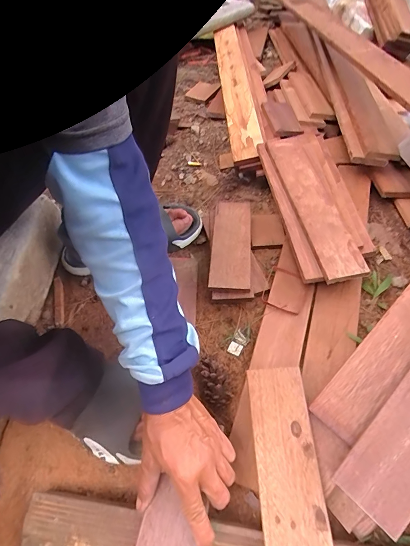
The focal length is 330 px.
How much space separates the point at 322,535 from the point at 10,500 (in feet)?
1.16

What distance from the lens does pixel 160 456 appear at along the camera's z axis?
32.3 centimetres

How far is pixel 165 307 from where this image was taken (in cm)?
31.6

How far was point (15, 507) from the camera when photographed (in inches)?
15.13

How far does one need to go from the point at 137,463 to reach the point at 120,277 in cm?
25.1

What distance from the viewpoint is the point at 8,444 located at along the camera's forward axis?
43.0 cm

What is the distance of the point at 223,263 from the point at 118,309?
0.808ft

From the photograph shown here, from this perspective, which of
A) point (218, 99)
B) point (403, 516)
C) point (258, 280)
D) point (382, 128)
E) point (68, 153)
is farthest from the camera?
point (218, 99)

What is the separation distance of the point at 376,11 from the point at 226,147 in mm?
613

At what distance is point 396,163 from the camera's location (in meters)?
0.64

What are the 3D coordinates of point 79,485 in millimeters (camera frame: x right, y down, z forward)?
(-156, 263, 403)

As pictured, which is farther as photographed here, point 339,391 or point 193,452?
point 339,391

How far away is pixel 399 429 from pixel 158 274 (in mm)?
278

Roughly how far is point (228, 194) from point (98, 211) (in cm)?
44.9

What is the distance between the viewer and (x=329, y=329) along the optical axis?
0.48m

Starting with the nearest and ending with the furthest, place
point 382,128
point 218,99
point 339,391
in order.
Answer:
point 339,391 → point 382,128 → point 218,99

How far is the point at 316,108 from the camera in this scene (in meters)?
0.74

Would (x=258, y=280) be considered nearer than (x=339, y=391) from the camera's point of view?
No

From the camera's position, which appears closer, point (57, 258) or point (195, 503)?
point (195, 503)

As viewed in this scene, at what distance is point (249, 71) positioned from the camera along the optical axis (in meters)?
0.85

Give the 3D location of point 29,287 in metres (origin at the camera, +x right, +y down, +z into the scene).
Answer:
(-0.278, 0.022, 0.515)

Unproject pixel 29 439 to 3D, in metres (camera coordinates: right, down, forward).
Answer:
(-0.235, 0.223, 0.435)

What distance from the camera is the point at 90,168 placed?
0.26 metres
